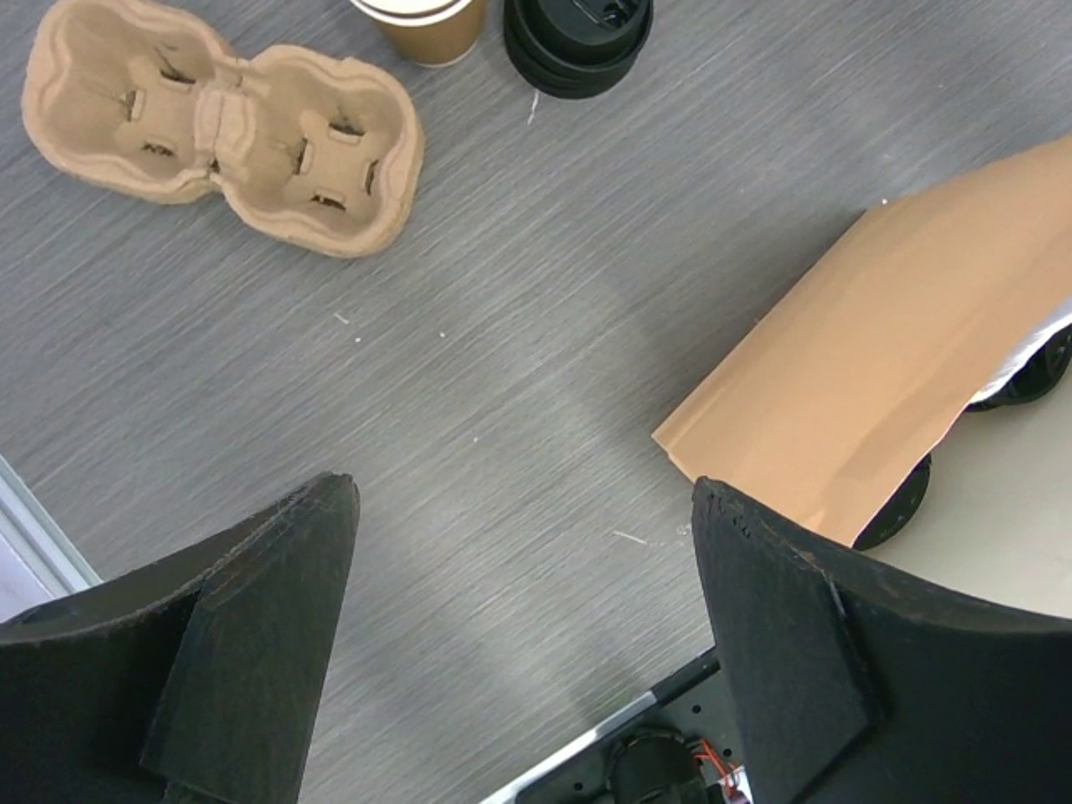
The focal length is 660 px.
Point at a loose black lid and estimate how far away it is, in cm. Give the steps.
Location: (578, 34)
Edges: (506, 50), (640, 50)
Span in pixels = 640 - 506 = 134 px
Physical span ≈ 8.2 cm
Depth = focal length · physical span / span in pixels = 660 · 8.2 / 134 = 40.4 cm
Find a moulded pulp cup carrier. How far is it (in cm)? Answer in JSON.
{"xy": [220, 126], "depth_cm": 35.9}
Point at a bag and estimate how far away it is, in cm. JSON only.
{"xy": [905, 371], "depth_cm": 23.1}
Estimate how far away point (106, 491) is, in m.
0.442
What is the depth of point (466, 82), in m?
0.420
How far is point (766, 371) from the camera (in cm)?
34.5
